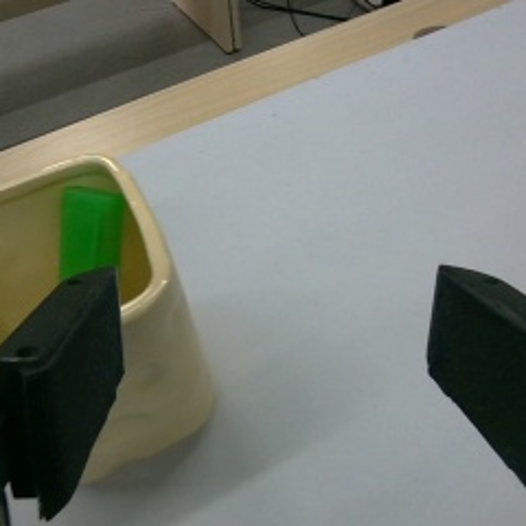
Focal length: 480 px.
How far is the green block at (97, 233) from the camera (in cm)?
18.1
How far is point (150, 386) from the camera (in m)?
0.17
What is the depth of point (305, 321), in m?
0.26
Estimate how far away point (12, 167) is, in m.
0.40
